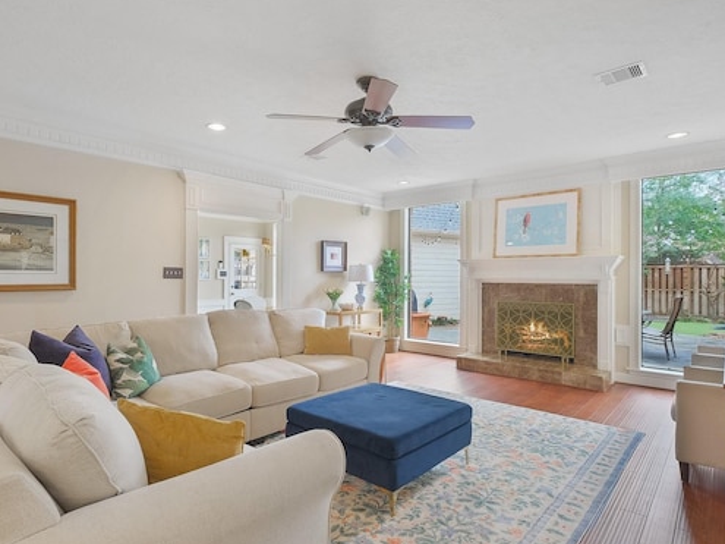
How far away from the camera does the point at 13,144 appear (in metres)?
3.37

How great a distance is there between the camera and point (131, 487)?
109 cm

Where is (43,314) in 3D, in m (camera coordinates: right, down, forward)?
(-2.64, 0.35, 3.54)

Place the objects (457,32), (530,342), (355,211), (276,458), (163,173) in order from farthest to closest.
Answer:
(355,211), (530,342), (163,173), (457,32), (276,458)

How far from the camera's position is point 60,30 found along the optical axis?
7.28ft

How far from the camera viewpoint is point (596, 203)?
4909mm

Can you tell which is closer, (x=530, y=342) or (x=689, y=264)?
(x=689, y=264)

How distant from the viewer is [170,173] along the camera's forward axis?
169 inches

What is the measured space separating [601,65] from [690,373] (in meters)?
2.11

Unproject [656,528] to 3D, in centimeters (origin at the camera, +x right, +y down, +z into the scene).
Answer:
(145, 126, 211)

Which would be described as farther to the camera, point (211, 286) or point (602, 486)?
point (211, 286)

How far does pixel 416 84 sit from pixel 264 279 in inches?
209

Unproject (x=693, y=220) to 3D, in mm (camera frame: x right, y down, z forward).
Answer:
(3464, -537, 4462)

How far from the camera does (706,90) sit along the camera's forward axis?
9.46ft

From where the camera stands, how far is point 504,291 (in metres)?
5.61

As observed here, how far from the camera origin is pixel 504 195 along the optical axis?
5.62 metres

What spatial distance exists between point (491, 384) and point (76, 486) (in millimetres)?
4399

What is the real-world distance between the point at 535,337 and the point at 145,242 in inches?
178

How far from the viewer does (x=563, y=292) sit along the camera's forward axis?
5.14 metres

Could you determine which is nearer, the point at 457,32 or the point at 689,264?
the point at 457,32

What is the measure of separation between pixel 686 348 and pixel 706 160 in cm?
195

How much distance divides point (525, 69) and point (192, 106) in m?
2.37

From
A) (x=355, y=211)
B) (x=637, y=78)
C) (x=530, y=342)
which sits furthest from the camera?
(x=355, y=211)
